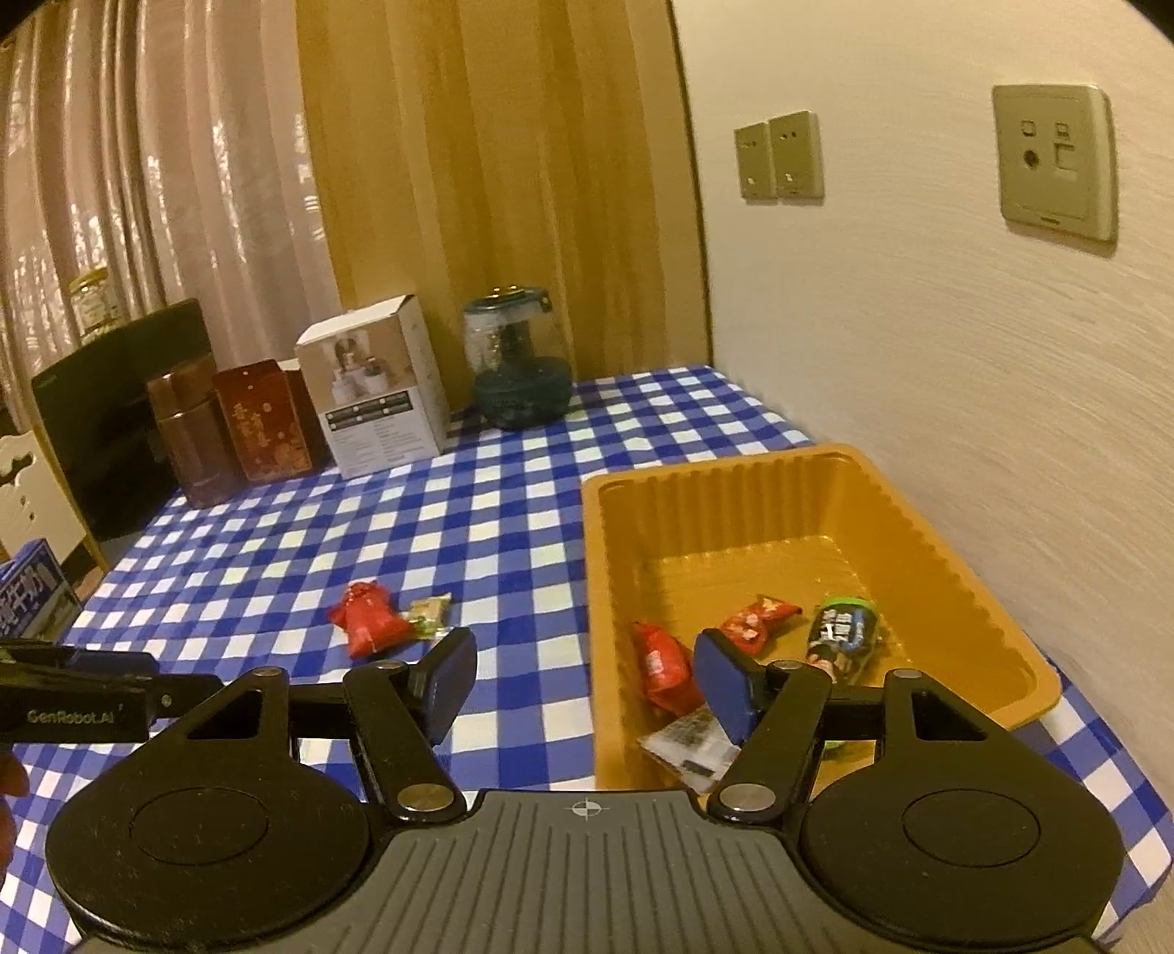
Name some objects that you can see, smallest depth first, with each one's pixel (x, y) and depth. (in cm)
red snack packet: [670, 685]; 26.4 cm
red snack packet: [749, 630]; 32.0 cm
red snack packet: [367, 614]; 37.0 cm
small yellow packet: [427, 615]; 38.5 cm
yellow plastic bin: [682, 550]; 41.3 cm
white product box: [370, 373]; 58.6 cm
brown metal canister: [192, 428]; 59.1 cm
glass jar: [516, 348]; 61.8 cm

